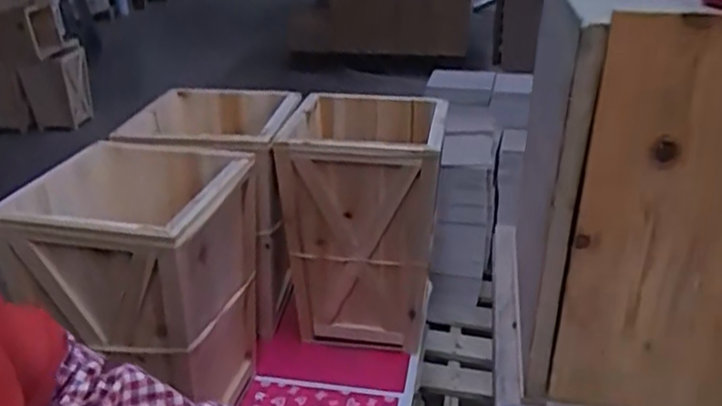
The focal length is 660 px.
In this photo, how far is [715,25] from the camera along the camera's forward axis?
1.530ft

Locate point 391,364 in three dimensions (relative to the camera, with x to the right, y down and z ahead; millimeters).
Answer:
(52, 276, 1129)

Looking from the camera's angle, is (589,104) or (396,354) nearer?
(589,104)

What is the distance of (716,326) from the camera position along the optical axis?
1.798 ft

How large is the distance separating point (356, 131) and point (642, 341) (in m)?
0.688

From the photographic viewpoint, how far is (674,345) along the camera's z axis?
1.854 ft

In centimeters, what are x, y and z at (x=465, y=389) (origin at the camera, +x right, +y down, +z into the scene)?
(24.1, 42.8, 152.0)

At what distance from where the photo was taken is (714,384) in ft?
1.881

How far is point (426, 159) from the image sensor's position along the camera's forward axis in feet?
3.074

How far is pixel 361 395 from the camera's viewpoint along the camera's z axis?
102.7 cm

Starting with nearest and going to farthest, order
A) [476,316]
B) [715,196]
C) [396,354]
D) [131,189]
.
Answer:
1. [715,196]
2. [131,189]
3. [396,354]
4. [476,316]

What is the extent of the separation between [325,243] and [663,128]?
2.094ft

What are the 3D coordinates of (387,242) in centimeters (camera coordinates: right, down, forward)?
(4.2, 6.2, 103.0)

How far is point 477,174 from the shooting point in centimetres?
161.0

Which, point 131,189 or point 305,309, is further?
point 305,309

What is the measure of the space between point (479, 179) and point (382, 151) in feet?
2.327

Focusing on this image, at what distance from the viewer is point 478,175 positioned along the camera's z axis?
1612mm

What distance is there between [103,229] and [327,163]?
0.360 m

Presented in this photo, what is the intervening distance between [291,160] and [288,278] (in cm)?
24.2

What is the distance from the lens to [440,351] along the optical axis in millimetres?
1705

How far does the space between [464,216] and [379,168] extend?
748mm

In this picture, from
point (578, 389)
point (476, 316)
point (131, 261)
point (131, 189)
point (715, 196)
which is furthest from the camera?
point (476, 316)

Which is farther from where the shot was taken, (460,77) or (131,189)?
(460,77)
